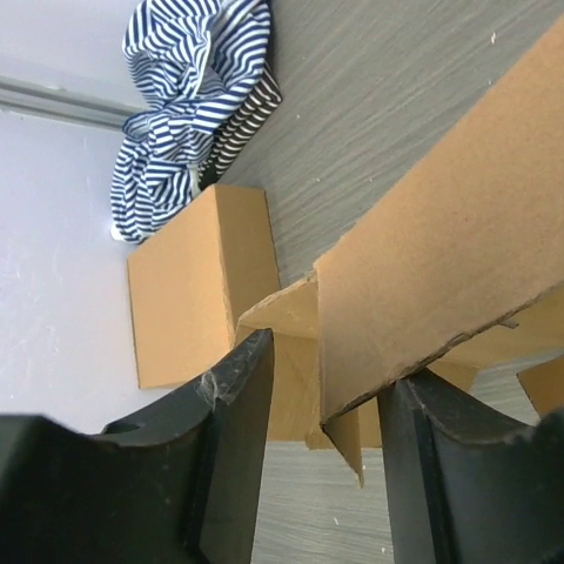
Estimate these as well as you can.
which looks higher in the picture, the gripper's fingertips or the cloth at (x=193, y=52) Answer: In the picture, the cloth at (x=193, y=52) appears higher than the gripper's fingertips.
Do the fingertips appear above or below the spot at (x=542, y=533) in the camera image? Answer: In the camera image, the fingertips are above the spot at (x=542, y=533).
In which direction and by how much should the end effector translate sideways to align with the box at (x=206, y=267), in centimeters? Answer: Roughly 11.8 centimeters to the left for the box at (x=206, y=267).
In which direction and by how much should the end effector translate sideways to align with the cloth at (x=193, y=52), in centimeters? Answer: Roughly 13.1 centimeters to the left for the cloth at (x=193, y=52).
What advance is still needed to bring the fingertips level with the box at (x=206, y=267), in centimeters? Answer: Approximately 22.0 centimeters.
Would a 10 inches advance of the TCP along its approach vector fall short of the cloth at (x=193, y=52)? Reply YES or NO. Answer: YES
